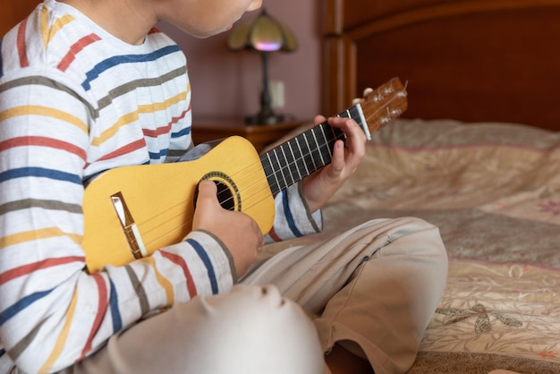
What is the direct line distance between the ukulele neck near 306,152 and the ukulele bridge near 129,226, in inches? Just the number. 15.6
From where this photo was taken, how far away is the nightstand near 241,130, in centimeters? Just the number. 284.8
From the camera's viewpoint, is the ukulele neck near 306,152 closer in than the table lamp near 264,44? yes
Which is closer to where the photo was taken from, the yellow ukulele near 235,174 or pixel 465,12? yellow ukulele near 235,174
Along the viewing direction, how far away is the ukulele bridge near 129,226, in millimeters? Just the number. 1400
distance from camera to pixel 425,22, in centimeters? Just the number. 279.9
